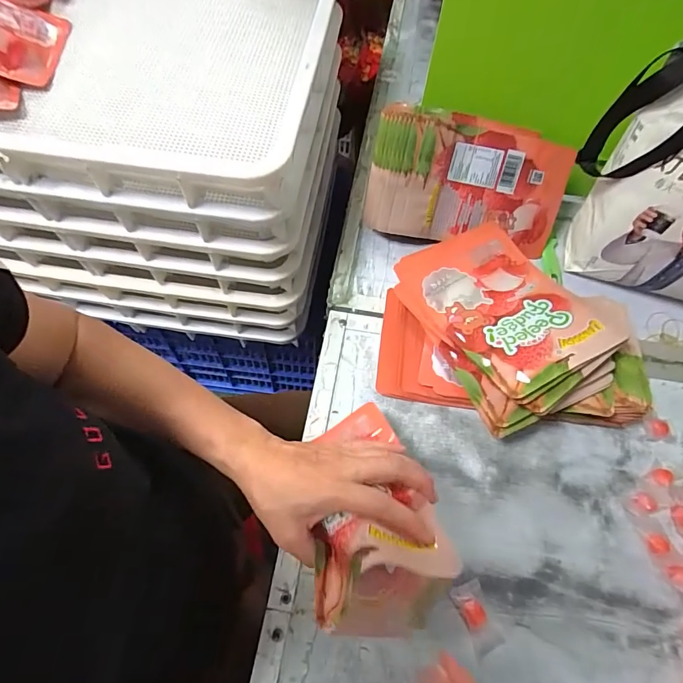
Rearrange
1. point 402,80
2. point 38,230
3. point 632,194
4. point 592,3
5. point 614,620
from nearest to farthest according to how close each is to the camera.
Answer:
1. point 614,620
2. point 632,194
3. point 38,230
4. point 592,3
5. point 402,80

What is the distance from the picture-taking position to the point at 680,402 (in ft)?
1.830

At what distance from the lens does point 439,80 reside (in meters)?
0.853

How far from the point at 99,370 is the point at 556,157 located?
2.056 feet

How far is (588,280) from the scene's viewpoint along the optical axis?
637mm

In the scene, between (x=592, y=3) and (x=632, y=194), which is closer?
(x=632, y=194)

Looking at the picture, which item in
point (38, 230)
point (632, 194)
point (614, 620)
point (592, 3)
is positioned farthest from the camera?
point (592, 3)

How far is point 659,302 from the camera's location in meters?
0.619

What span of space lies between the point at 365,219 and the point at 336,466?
1.362 feet

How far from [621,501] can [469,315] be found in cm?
27.1

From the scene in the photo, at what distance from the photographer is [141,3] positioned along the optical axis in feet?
2.209

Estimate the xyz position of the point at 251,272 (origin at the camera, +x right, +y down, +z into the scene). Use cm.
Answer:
(-12.6, -9.8, 61.4)

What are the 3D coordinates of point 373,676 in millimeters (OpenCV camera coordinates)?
(30, 316, 410)

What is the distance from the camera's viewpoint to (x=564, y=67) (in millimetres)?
788

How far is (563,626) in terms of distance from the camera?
17.02 inches

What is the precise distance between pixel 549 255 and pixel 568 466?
317 mm

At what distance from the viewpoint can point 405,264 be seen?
2.001ft

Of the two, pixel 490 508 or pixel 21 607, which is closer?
pixel 21 607

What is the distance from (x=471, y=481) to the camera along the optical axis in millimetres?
499

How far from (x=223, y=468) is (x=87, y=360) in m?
0.148

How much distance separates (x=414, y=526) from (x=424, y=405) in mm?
223

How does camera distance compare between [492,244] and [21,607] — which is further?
[492,244]

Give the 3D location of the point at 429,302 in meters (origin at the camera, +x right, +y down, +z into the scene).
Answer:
(0.114, -0.051, 0.562)
